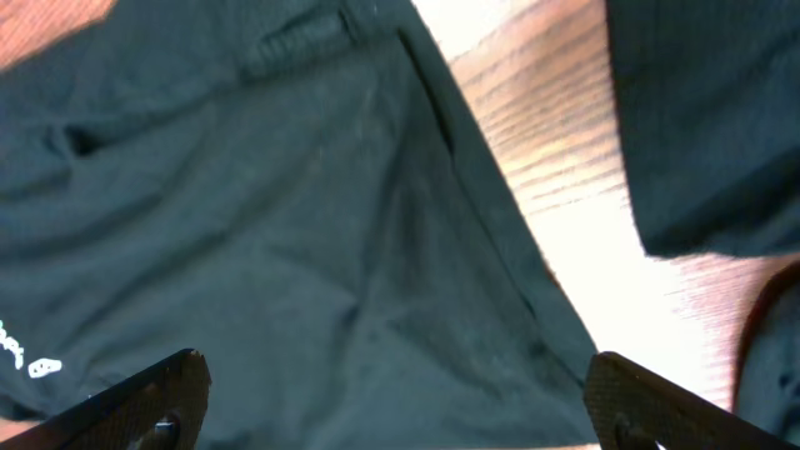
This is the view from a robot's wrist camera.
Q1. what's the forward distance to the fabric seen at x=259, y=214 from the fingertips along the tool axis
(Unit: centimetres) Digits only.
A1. 15.9

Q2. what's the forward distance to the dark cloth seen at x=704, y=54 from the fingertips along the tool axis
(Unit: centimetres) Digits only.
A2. 10.5

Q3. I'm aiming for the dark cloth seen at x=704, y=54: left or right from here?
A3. right

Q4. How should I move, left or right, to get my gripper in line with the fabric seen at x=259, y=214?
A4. left

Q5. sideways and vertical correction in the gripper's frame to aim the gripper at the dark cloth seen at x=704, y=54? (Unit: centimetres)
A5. right by 12.4; up by 6.6

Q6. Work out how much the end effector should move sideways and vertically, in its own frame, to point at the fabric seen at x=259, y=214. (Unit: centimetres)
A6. left by 8.6; down by 2.8

